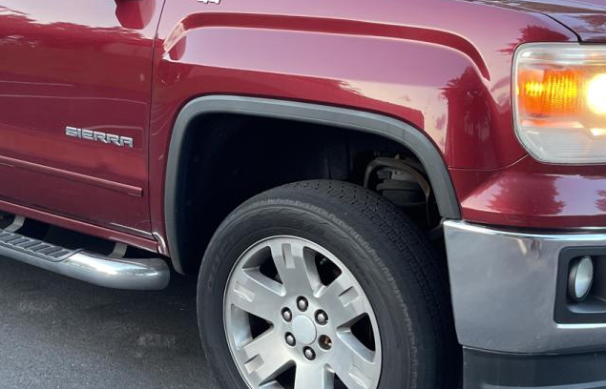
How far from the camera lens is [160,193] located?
3181mm

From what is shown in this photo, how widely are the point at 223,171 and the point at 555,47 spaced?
4.19ft

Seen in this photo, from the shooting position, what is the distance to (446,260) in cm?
271

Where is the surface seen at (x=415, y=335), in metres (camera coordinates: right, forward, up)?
(0.30, 2.60, -0.37)

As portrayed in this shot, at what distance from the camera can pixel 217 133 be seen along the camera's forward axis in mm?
3113

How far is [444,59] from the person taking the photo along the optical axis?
8.18ft

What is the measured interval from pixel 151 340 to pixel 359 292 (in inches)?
55.6

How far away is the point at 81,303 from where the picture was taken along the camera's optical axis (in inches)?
168

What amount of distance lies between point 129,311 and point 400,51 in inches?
83.4

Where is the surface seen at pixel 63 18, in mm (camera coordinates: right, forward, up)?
(-866, 3379, 636)

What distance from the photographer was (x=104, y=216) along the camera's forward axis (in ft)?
11.4

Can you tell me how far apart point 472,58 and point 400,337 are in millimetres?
769

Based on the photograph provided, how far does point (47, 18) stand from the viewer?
343 cm

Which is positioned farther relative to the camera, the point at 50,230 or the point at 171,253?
the point at 50,230

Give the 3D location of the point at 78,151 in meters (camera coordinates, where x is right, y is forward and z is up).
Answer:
(-0.81, 3.42, 0.16)

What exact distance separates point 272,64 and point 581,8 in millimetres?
867

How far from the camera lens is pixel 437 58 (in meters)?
2.50

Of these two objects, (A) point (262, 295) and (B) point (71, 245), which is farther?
(B) point (71, 245)

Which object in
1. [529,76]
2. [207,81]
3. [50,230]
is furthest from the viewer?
[50,230]

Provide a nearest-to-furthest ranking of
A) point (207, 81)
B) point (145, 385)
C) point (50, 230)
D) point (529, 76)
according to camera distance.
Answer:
1. point (529, 76)
2. point (207, 81)
3. point (145, 385)
4. point (50, 230)

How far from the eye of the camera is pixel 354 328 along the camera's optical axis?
2.90 m

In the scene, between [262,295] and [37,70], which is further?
[37,70]

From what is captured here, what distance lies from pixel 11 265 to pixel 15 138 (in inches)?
50.9
